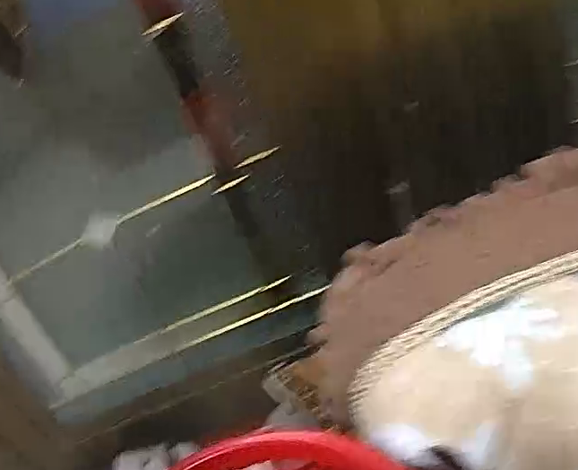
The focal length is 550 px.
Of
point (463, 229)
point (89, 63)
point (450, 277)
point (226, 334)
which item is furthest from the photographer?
point (226, 334)

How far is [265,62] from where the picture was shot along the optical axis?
0.655 metres

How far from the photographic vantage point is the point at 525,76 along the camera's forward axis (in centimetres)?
68.6

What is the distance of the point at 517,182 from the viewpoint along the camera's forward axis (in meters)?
0.423

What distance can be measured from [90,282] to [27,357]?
0.178 m

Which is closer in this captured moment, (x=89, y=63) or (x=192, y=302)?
(x=89, y=63)

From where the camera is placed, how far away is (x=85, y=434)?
87.7 centimetres

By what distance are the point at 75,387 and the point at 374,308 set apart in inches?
25.05

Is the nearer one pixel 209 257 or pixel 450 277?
pixel 450 277

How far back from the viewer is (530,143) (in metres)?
0.735

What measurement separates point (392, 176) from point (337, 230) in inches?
4.20

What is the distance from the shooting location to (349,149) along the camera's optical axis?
2.348 ft

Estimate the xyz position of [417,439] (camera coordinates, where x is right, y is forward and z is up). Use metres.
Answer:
(0.066, 0.265, -0.105)

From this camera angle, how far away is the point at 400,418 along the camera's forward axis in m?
0.284

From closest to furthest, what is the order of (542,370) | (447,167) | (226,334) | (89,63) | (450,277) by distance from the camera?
(542,370), (450,277), (89,63), (447,167), (226,334)

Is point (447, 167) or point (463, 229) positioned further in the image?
point (447, 167)

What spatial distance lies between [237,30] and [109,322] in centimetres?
45.1

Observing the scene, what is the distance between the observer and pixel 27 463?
88.3 cm

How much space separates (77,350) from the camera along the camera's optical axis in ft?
2.649

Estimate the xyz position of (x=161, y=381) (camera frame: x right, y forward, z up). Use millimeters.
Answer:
(-210, 852, -225)

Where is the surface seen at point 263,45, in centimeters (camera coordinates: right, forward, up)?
(-3.8, 64.6, 23.3)

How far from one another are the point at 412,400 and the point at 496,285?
0.092 m

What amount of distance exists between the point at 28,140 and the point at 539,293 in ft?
2.054
